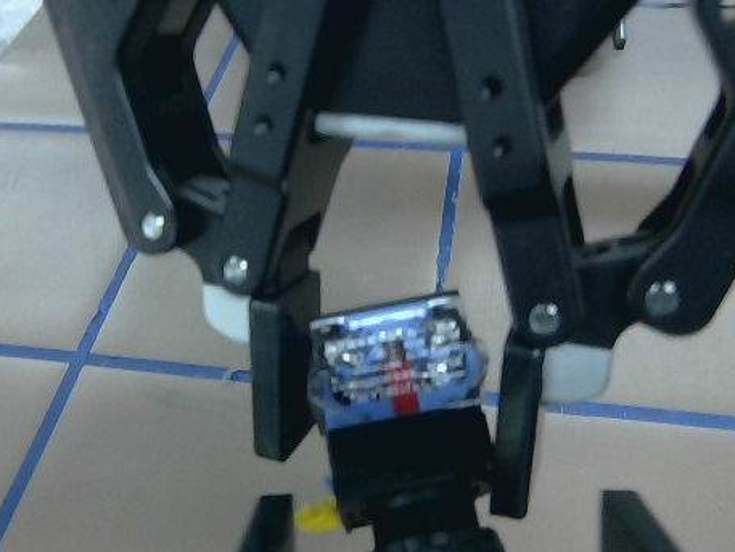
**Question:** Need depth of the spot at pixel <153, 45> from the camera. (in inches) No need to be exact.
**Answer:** 6 inches

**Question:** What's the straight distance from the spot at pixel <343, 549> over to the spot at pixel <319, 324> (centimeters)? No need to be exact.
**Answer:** 30 centimeters

